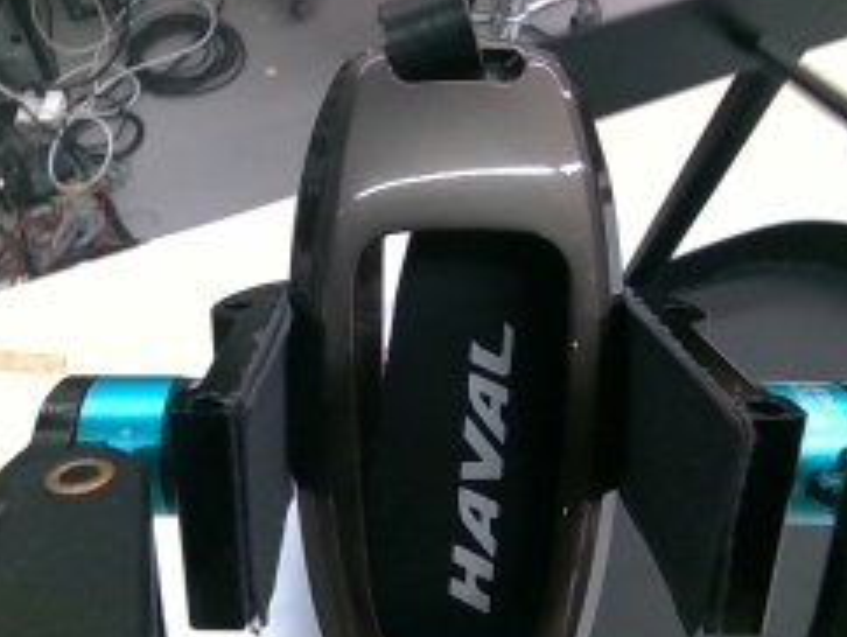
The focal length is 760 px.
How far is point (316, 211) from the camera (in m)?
0.078
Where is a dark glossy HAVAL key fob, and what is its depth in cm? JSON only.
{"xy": [449, 376], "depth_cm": 8.3}
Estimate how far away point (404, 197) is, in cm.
7.5
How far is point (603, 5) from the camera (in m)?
1.373
